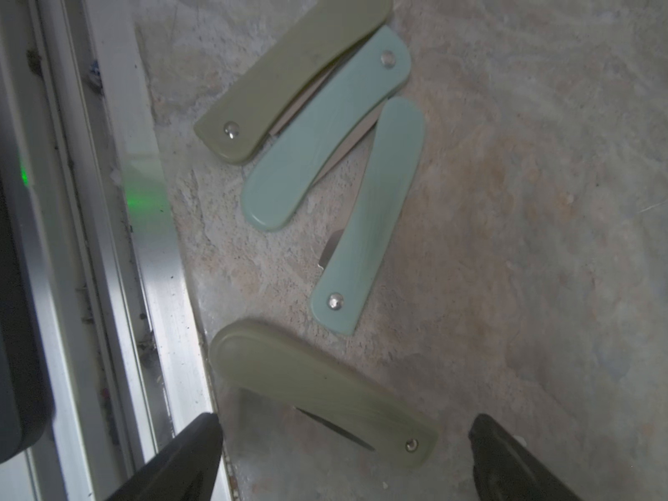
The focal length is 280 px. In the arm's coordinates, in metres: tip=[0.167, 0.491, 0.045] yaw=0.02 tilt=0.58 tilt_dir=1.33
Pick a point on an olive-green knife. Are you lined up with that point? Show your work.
Olive-green knife: at (257, 357)
Spot straight below the gripper: (335, 401)
Gap right in the image ≈ -0.032 m
Gap up in the image ≈ 0.018 m
Image right, in the arm's axes = (cos(yaw), sin(yaw)) = (cos(0.02), sin(0.02)) = (1.000, 0.020)
Image up, in the arm's axes = (-sin(yaw), cos(yaw)) = (-0.020, 1.000)
Move = gap right × image right + gap up × image up = -0.032 × (1.000, 0.020) + 0.018 × (-0.020, 1.000) = (-0.032, 0.017) m
Goal = tip + move = (0.167, 0.491) + (-0.032, 0.017) = (0.135, 0.508) m
Length of the move = √((-0.032)² + 0.017²) = 0.036 m
Lined up (within 0.02 m)? 0.036 ≥ 0.02, so no
